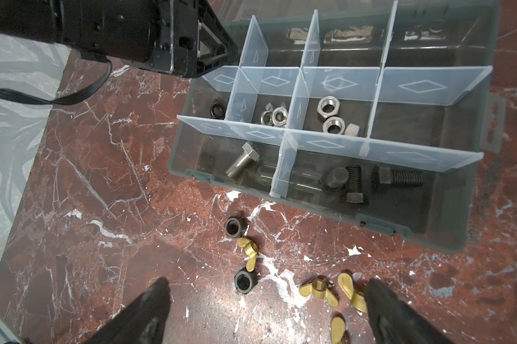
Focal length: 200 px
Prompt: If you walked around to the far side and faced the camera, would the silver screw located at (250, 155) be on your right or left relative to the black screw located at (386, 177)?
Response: Right.

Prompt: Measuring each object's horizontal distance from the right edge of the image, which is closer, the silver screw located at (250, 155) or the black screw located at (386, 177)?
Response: The black screw.

